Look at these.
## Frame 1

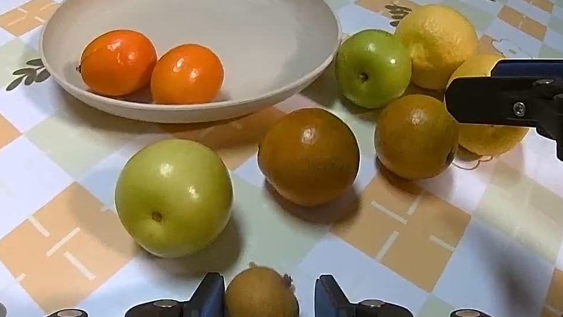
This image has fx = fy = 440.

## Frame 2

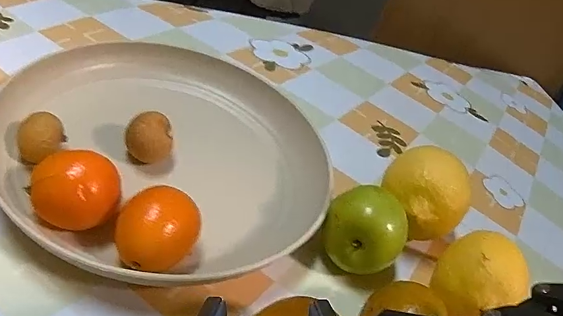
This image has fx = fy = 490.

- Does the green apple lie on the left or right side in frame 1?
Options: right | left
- left
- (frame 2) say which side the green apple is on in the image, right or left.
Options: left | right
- right
